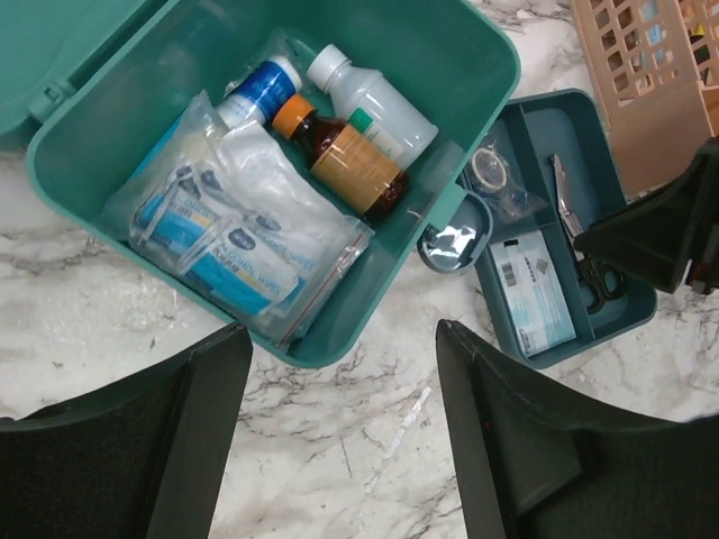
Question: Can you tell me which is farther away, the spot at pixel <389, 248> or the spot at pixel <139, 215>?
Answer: spot at pixel <389, 248>

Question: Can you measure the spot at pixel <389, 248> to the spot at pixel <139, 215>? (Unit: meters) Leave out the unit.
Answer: 0.135

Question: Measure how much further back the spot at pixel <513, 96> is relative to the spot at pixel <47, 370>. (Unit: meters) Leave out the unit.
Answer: 0.125

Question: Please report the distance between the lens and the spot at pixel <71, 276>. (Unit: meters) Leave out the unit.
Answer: 0.279

